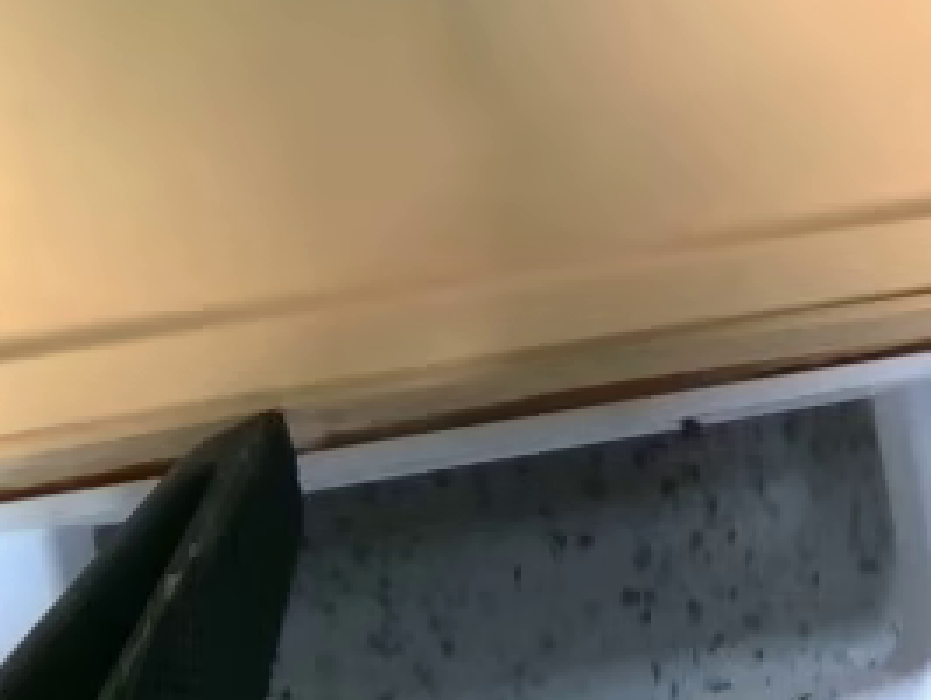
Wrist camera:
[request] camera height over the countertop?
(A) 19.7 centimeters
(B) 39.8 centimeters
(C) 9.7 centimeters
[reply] A
